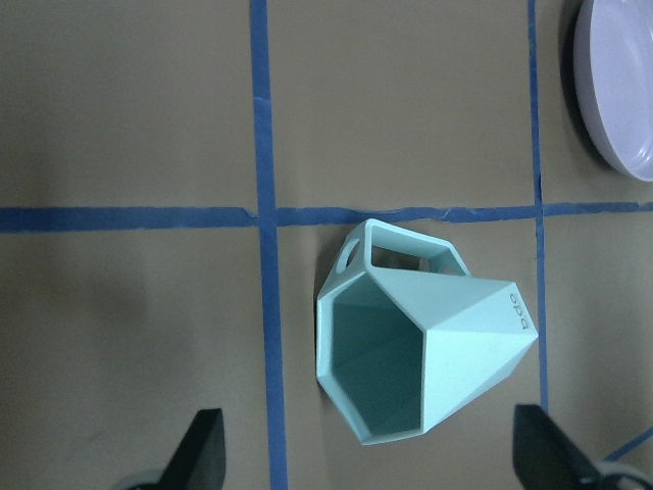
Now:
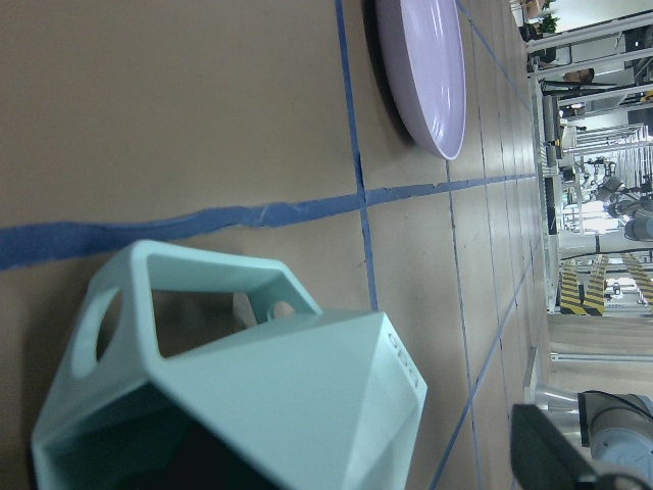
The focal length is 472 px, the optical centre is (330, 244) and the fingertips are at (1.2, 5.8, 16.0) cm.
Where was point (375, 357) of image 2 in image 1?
[492, 296]
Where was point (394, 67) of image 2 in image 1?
[584, 102]
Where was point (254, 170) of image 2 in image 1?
[443, 185]
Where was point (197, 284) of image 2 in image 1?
[397, 246]
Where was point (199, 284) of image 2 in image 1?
[398, 246]
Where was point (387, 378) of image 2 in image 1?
[497, 309]
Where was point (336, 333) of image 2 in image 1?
[472, 281]
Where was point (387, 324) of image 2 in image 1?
[513, 288]
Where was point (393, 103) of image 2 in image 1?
[588, 132]
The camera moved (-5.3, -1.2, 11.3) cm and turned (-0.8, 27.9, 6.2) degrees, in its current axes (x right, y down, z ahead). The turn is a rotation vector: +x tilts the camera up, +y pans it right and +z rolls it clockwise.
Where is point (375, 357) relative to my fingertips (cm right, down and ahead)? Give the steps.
Same point in image 1: (492, 296)
Lens distortion: small
Without the rotation = (492, 296) rotated by (0.8, -27.9, -6.2) degrees = (260, 282)
Parallax in x = 260 - 375 = -115 px
Pixels from centre = 260 - 330 = -70 px
Depth = (focal length × move right - pixels from centre × move ahead) / parallax = (472 × (-5.3) - (-70) × 11.3) / (-115) = (-2501.6 - (-791)) / (-115) = -1710.6 / (-115) = 14.9 cm
Right of the camera = (x - centre x) × depth / focal length = (375 - 330) × 14.9 / 472 = 1.4 cm
Down from the camera = (y - centre y) × depth / focal length = (357 - 244) × 14.9 / 472 = 3.6 cm
From the fingertips = (right, down, depth) - fingertips = (1.4, 3.6, 14.9) - (1.2, 5.8, 16.0) = (0.2, -2.2, -1.1) cm
Between the fingers? no
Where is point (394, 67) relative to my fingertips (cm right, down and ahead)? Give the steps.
Same point in image 1: (584, 102)
Lens distortion: small
Without the rotation = (584, 102) rotated by (0.8, -27.9, -6.2) degrees = (319, 99)
Parallax in x = 319 - 394 = -75 px
Pixels from centre = 319 - 330 = -11 px
Depth = (focal length × move right - pixels from centre × move ahead) / parallax = (472 × (-5.3) - (-11) × 11.3) / (-75) = (-2501.6 - (-124.3)) / (-75) = -2377.3 / (-75) = 31.7 cm
Right of the camera = (x - centre x) × depth / focal length = (394 - 330) × 31.7 / 472 = 4.3 cm
Down from the camera = (y - centre y) × depth / focal length = (67 - 244) × 31.7 / 472 = -11.9 cm
From the fingertips = (right, down, depth) - fingertips = (4.3, -11.9, 31.7) - (1.2, 5.8, 16.0) = (3.1, -17.7, 15.7) cm
Between the fingers? no
